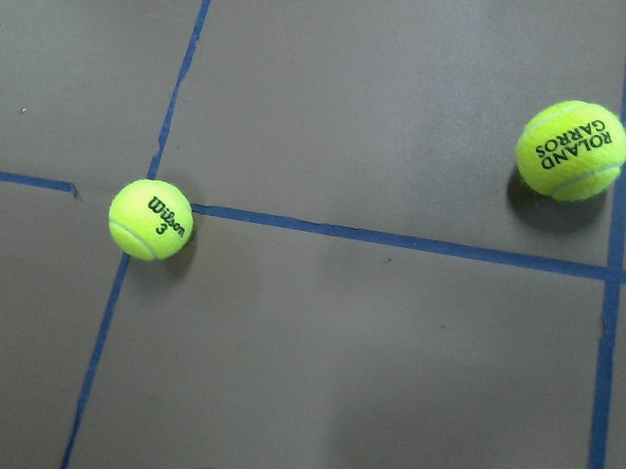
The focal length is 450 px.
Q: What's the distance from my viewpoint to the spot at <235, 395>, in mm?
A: 373 millimeters, roughly.
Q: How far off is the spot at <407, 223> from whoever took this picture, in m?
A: 0.370 meters or so.
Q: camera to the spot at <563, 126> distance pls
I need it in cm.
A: Maybe 29.5 centimeters.
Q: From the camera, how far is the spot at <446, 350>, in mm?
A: I'd say 340 millimeters.
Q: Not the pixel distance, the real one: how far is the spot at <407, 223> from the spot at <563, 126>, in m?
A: Looks like 0.130 meters.
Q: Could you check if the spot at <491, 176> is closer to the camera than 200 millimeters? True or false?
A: False
